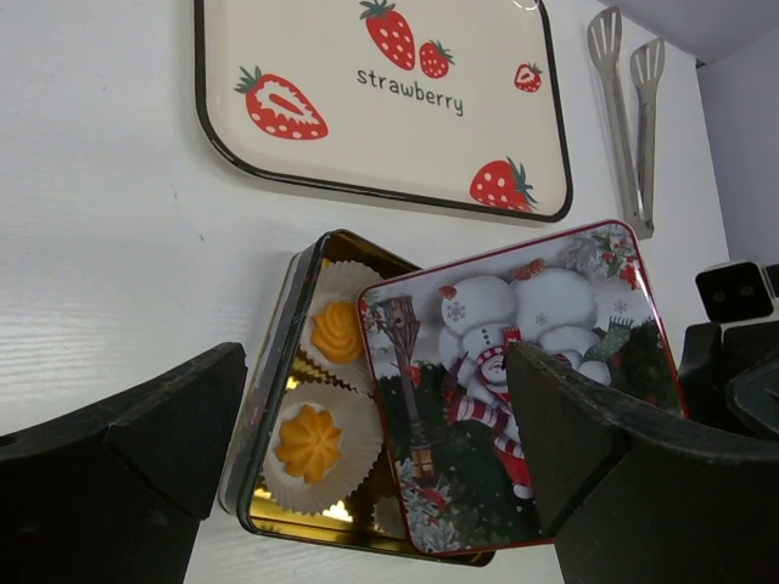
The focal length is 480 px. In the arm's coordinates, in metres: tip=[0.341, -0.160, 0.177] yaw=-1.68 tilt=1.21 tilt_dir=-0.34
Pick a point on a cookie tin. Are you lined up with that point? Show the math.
Cookie tin: pixel (265, 402)
Spot straight below the gripper: (238, 385)
Offset right in the picture: about 0.006 m
Offset up in the picture: about -0.011 m
Picture right, in the arm's axes = (cos(yaw), sin(yaw)) = (cos(-1.68), sin(-1.68)) = (-0.109, -0.994)
Picture up, in the arm's axes = (-sin(yaw), cos(yaw)) = (0.994, -0.109)
Move = offset right * picture right + offset up * picture up = 0.006 * (-0.109, -0.994) + (-0.011) * (0.994, -0.109) = (-0.012, -0.005) m
Goal = tip + move = (0.341, -0.160) + (-0.012, -0.005) = (0.329, -0.165) m
Distance to move = sqrt((-0.012)^2 + (-0.005)^2) = 0.013 m
Lined up (within 0.02 m)? 0.013 < 0.02, so yes
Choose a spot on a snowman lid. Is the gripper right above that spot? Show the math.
Snowman lid: pixel (499, 312)
Spot straight below the gripper: (238, 385)
Offset right in the picture: about 0.116 m
Offset up in the picture: about 0.038 m
Picture right, in the arm's axes = (cos(yaw), sin(yaw)) = (cos(-1.68), sin(-1.68)) = (-0.109, -0.994)
Picture up, in the arm's axes = (-sin(yaw), cos(yaw)) = (0.994, -0.109)
Move = offset right * picture right + offset up * picture up = 0.116 * (-0.109, -0.994) + 0.038 * (0.994, -0.109) = (0.025, -0.119) m
Goal = tip + move = (0.341, -0.160) + (0.025, -0.119) = (0.366, -0.279) m
Distance to move = sqrt(0.025^2 + (-0.119)^2) = 0.122 m
Lined up (within 0.02 m)? 0.122 >= 0.02, so no
